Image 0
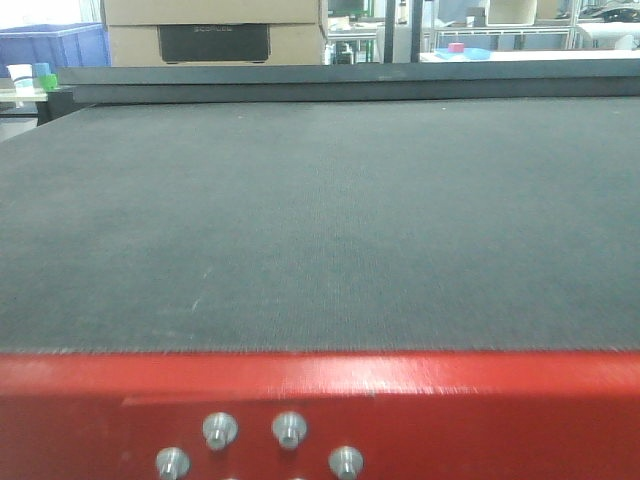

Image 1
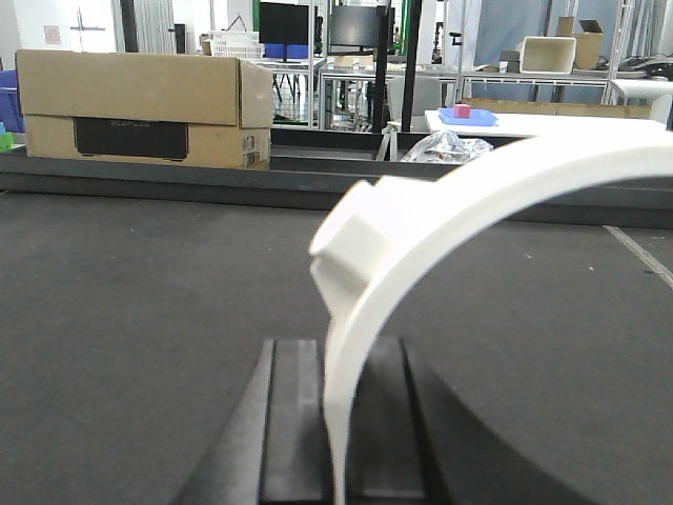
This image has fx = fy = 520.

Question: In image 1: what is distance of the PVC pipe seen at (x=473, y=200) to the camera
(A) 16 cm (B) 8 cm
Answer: B

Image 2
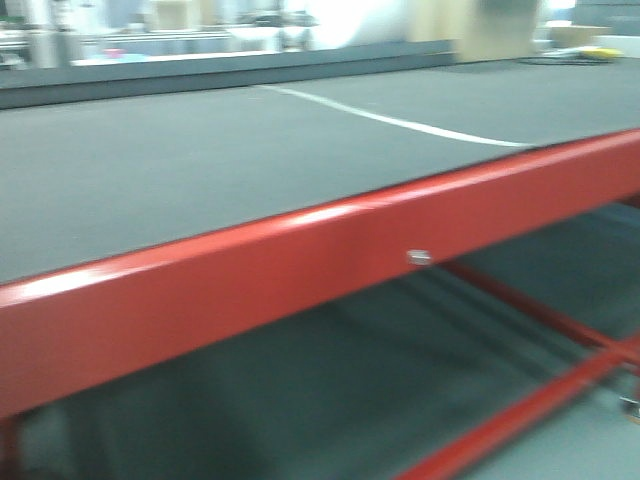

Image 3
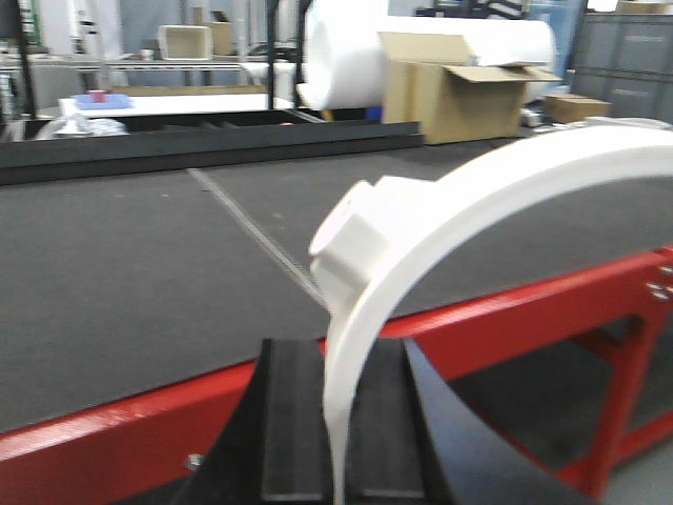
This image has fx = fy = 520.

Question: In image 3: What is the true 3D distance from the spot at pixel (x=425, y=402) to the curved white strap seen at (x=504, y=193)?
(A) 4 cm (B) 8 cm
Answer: A

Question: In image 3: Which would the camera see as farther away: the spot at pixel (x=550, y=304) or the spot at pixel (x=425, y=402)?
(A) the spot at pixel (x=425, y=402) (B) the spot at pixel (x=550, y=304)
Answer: B

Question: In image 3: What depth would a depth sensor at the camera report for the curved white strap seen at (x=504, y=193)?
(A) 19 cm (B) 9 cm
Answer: B

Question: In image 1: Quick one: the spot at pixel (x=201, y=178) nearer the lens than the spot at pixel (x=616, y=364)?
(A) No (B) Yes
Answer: A

